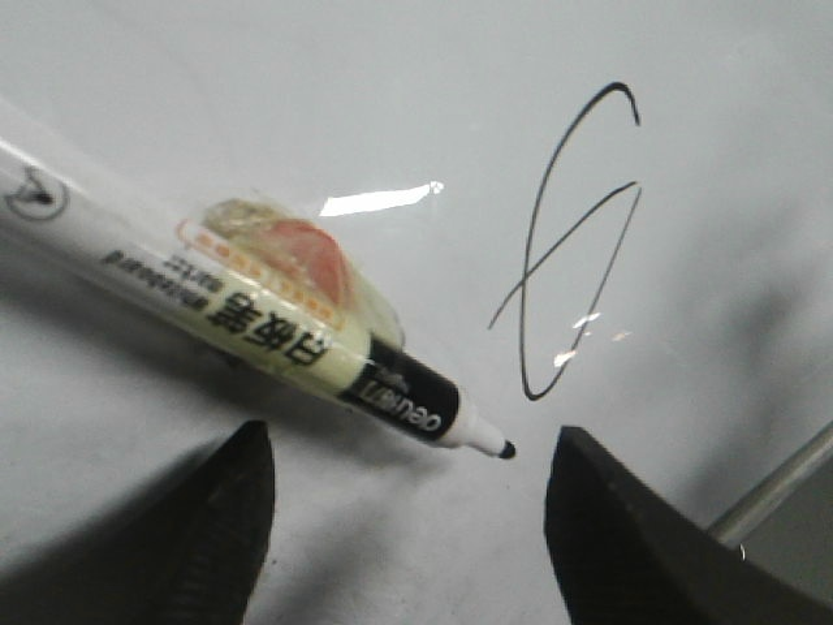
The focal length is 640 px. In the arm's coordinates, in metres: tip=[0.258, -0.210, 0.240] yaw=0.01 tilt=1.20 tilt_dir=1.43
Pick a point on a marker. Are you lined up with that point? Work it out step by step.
Marker: pixel (191, 276)
Where the gripper would land if it went straight down: (322, 577)
Error right in the image ≈ -0.046 m
Error up in the image ≈ 0.009 m
Image right, in the arm's axes = (cos(yaw), sin(yaw)) = (cos(0.01), sin(0.01)) = (1.000, 0.010)
Image up, in the arm's axes = (-sin(yaw), cos(yaw)) = (-0.010, 1.000)
Move = error right × image right + error up × image up = -0.046 × (1.000, 0.010) + 0.009 × (-0.010, 1.000) = (-0.046, 0.009) m
New position = tip + move = (0.258, -0.210) + (-0.046, 0.009) = (0.212, -0.201) m
Length of the move = √((-0.046)² + 0.009²) = 0.047 m
Lined up (within 0.02 m)? 0.047 ≥ 0.02, so no
